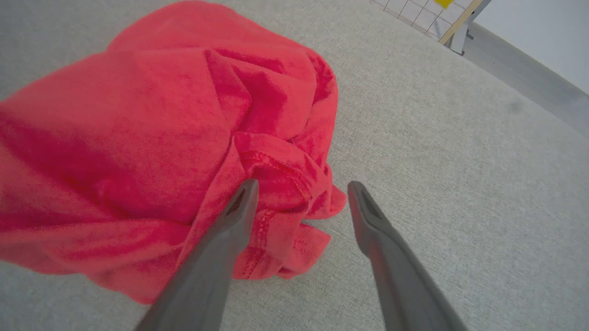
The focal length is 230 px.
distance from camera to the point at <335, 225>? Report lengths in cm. That's 16.6 cm.
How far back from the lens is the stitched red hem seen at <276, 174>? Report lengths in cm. It's 11.0 cm away.
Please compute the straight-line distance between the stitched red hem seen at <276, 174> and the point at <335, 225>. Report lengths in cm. 7.9 cm
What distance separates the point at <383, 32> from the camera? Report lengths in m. It's roughly 0.246 m from the lens.
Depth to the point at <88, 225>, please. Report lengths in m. It's 0.085 m away.
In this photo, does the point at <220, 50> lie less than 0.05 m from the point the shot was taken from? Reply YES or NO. NO
